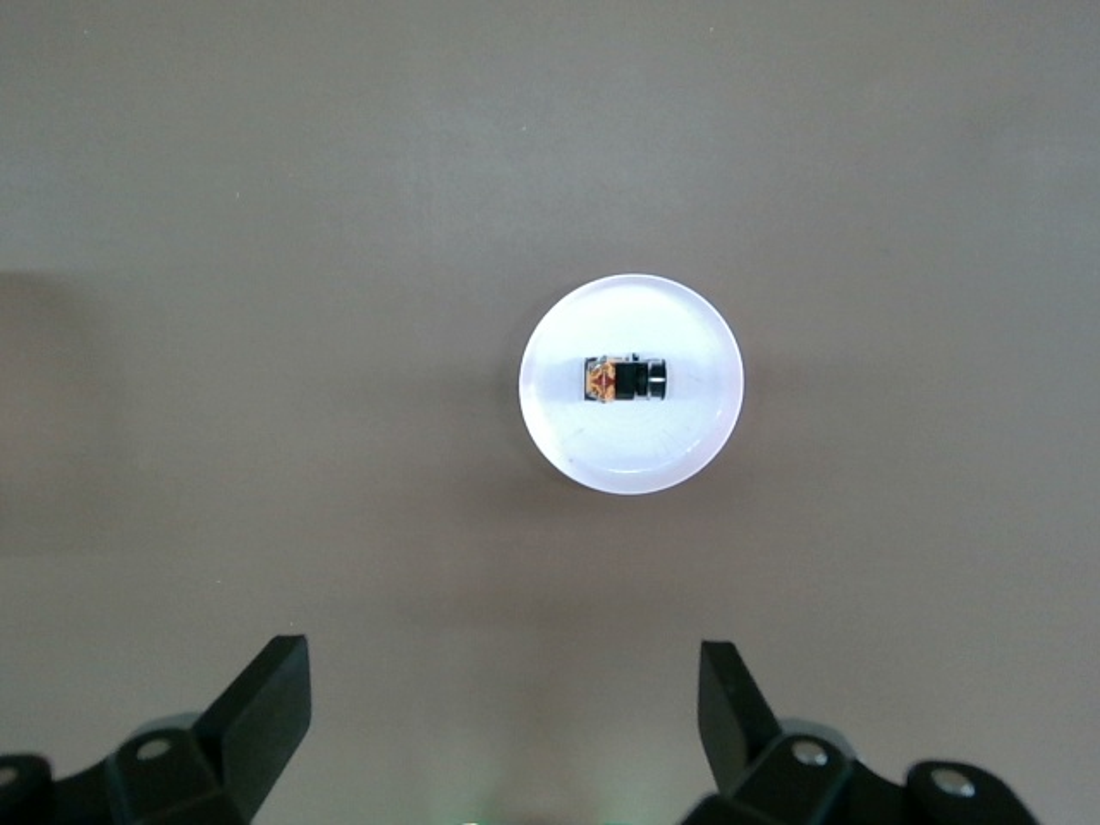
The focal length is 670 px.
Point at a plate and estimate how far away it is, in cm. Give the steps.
Position in the image: (643, 446)
Endpoints: (552, 463), (710, 305)
Apparent span = √((710 − 552)² + (463 − 305)²) = 223 px
True span ≈ 18.7 cm
Distance from the camera = focal length × true span / apparent span = 670 × 18.7 / 223 = 56.2 cm
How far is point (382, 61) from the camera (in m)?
0.519
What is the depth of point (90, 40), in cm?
52.2
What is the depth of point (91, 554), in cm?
62.2
